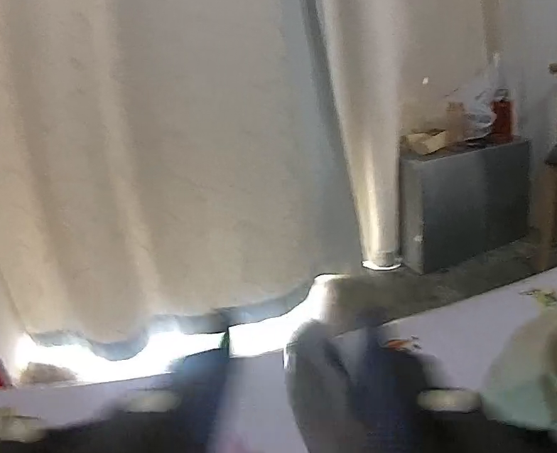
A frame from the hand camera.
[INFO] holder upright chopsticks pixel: holder upright chopsticks not visible
[INFO] the grey cabinet depth from viewpoint: 1.44 m
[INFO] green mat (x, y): not visible
[INFO] point column 173, row 50 distance from viewpoint: 1.12 m
